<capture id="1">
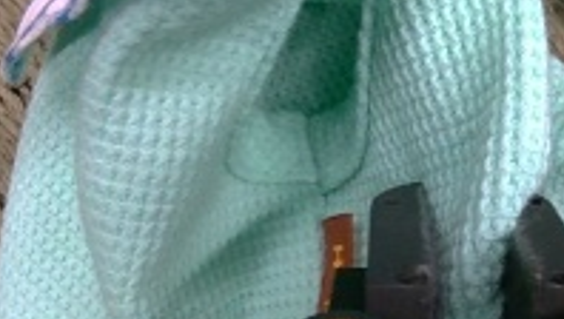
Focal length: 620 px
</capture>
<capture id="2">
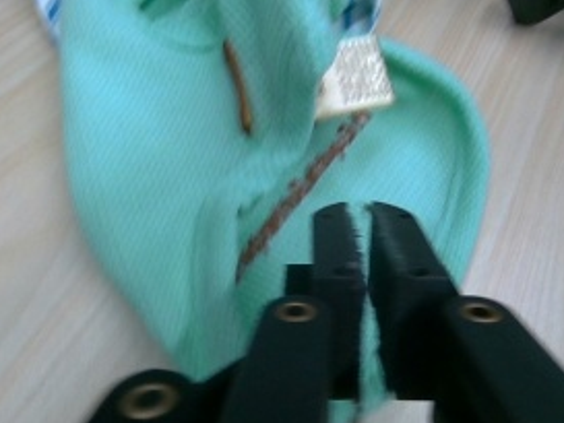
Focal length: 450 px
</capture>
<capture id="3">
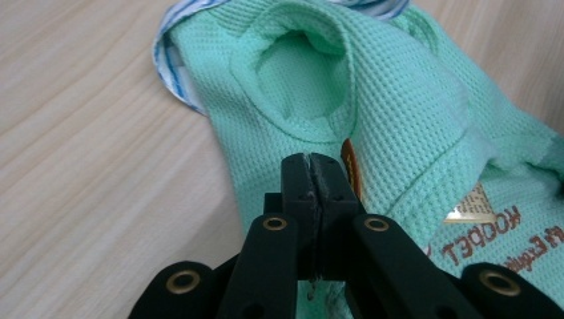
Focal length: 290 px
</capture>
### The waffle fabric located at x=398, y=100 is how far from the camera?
9.9cm

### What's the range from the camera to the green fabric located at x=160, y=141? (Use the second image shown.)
15.6cm

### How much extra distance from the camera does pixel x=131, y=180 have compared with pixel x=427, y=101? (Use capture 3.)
3.2cm

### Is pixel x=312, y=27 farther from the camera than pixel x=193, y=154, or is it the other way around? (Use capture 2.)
Pixel x=193, y=154

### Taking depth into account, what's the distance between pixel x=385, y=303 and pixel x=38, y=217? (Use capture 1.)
7.6cm

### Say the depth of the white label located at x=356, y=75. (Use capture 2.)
14.2cm

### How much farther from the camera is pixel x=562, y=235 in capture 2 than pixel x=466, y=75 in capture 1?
7.7cm

